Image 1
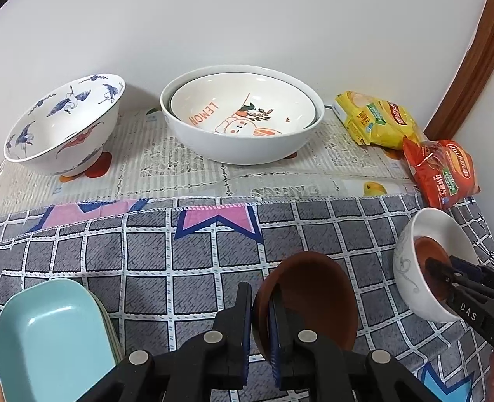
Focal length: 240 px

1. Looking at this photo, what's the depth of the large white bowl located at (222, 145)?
It's roughly 0.223 m from the lens.
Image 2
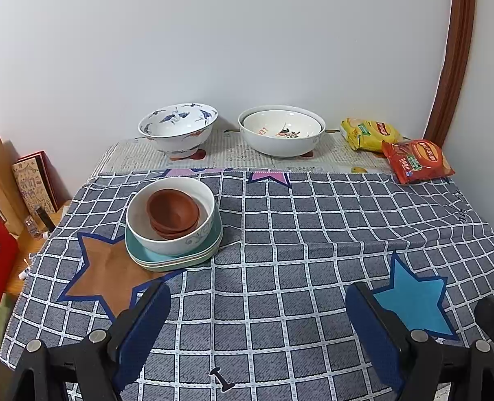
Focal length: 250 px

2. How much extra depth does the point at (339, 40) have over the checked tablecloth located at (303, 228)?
by 0.123 m
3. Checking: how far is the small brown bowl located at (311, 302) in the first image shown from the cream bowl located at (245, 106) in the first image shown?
I get 0.297 m.
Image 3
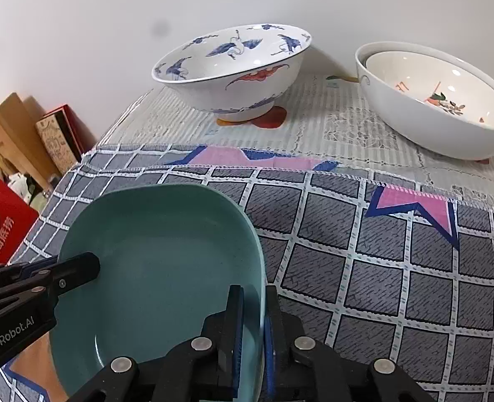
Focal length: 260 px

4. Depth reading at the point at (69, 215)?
Roughly 0.246 m.
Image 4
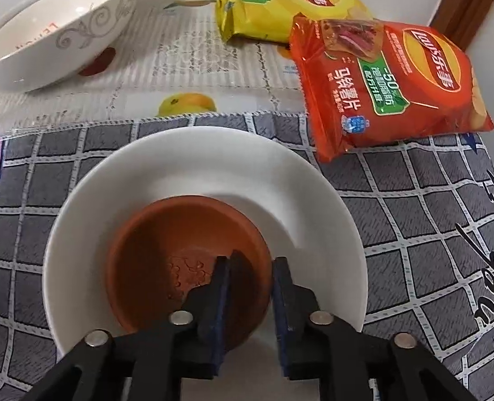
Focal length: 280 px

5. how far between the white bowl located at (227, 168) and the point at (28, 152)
My estimate is 0.166 m.
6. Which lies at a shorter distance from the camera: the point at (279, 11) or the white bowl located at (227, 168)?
The white bowl located at (227, 168) is closer.
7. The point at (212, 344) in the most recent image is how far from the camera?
I'd estimate 0.069 m.
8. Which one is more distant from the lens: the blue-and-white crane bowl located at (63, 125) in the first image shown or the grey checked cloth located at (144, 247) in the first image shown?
The blue-and-white crane bowl, it's more distant.
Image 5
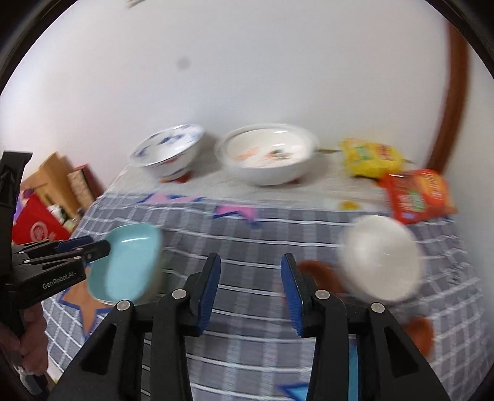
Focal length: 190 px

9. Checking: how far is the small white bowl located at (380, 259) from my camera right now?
About 0.219 m from the camera.
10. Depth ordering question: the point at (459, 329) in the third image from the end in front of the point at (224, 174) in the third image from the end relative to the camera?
Yes
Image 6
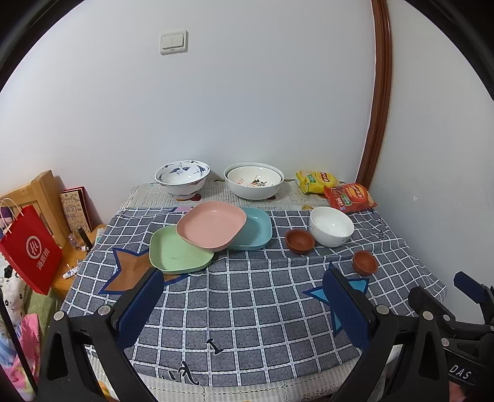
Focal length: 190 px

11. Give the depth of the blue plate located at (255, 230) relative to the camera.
The depth is 0.488 m.
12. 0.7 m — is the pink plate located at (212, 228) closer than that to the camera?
Yes
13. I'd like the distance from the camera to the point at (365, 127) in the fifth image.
Somewhere near 0.398 m.
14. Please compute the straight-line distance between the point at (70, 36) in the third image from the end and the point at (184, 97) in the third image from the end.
~0.108 m
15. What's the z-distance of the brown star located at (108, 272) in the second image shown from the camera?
I'd say 0.314 m.
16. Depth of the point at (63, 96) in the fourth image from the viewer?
Somewhere near 0.188 m.
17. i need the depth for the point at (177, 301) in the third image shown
The camera is 0.132 m from the point at (177, 301) in the third image shown.
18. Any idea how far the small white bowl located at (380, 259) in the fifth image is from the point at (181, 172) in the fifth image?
Best guess: 0.425 m.
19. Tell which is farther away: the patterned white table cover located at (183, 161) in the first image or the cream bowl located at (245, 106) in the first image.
Looks like the cream bowl.
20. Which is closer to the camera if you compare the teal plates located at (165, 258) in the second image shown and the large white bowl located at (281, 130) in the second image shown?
The teal plates is in front.
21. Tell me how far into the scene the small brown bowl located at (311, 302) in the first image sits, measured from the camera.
0.128 m.
